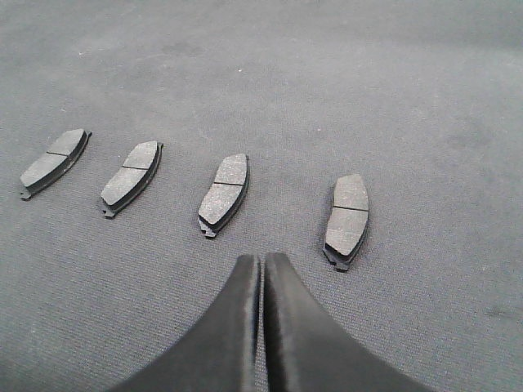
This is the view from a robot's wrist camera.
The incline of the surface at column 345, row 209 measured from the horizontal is 3°.
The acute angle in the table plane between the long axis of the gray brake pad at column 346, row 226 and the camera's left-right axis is 75°.
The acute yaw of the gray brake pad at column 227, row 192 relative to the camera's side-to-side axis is 74°.
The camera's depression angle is 47°.
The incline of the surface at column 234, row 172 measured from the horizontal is 1°.
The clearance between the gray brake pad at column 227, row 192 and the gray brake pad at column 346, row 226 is 87 mm.
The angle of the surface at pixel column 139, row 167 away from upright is 90°.
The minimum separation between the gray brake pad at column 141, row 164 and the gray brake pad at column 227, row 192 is 72 mm.
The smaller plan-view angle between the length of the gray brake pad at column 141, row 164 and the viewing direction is 21°.
